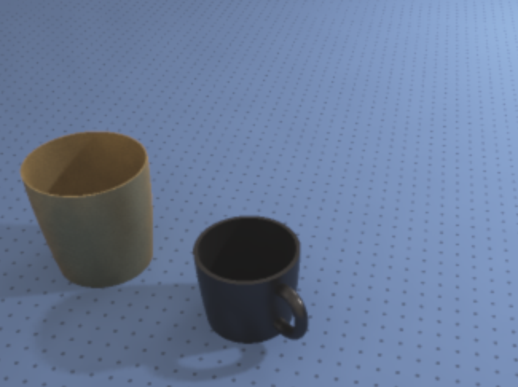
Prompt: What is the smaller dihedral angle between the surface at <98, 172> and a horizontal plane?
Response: 86°

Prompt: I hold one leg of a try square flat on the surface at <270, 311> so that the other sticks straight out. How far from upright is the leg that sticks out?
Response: 86°

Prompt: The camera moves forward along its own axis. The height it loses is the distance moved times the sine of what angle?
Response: 35°

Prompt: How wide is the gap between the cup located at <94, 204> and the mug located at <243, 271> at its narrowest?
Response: 2.2 inches

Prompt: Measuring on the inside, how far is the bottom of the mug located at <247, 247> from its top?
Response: 2.2 inches

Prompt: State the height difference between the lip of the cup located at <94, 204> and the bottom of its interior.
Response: 3.7 inches

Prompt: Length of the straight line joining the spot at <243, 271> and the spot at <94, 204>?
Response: 5.0 inches

